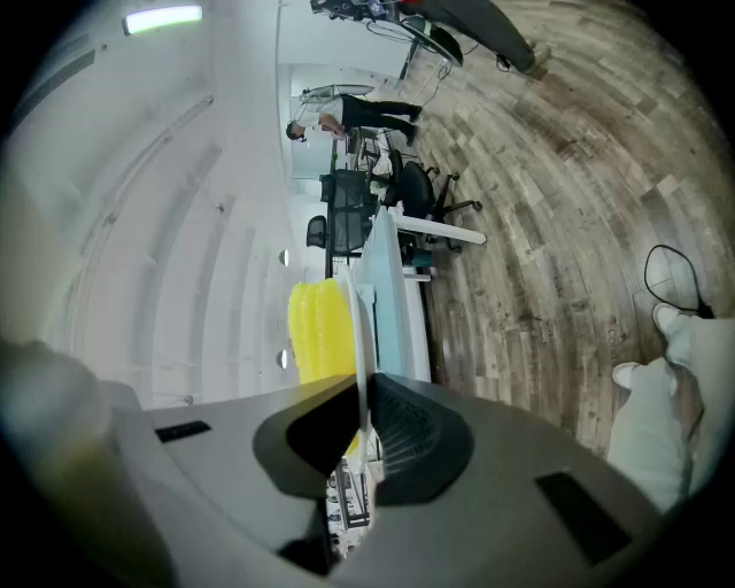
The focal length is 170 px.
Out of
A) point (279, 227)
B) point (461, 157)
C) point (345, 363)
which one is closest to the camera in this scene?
point (345, 363)

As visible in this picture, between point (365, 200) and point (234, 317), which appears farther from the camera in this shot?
point (234, 317)

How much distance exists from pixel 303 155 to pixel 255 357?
626.7 cm

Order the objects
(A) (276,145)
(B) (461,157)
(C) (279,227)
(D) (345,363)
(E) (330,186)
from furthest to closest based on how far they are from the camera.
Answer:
(C) (279,227), (A) (276,145), (E) (330,186), (B) (461,157), (D) (345,363)

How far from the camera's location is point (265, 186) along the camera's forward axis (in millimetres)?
3636

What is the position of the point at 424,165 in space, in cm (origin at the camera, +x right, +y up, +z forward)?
(64.9, 143.2, 169.7)

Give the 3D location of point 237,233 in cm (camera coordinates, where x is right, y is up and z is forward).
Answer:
(-359.9, 156.5, 400.8)

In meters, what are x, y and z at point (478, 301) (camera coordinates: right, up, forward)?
(0.780, -0.078, 1.108)

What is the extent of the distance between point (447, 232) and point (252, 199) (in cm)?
511.4

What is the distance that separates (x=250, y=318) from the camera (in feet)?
15.609

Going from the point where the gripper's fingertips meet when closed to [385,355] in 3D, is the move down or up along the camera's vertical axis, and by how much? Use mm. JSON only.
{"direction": "down", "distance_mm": 236}

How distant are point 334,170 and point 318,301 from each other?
2.520 meters

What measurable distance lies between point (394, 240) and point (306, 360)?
74.7 centimetres

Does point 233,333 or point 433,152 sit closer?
point 433,152

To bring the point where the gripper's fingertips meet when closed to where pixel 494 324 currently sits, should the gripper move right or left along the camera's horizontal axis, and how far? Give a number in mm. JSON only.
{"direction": "right", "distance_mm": 821}

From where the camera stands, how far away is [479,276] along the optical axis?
1100 mm

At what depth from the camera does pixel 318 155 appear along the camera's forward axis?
4.128m

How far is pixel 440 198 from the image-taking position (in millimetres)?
1276

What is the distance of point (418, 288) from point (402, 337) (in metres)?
1.180

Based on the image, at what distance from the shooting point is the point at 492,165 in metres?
0.880

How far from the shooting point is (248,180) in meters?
3.379

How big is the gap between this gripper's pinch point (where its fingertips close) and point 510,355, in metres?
1.168

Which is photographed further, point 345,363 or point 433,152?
point 433,152

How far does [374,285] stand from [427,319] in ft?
3.447

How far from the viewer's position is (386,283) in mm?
751

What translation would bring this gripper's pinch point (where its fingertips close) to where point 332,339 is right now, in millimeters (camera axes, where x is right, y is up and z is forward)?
(-15, 22, 0)

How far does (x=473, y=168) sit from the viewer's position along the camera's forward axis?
3.415 feet
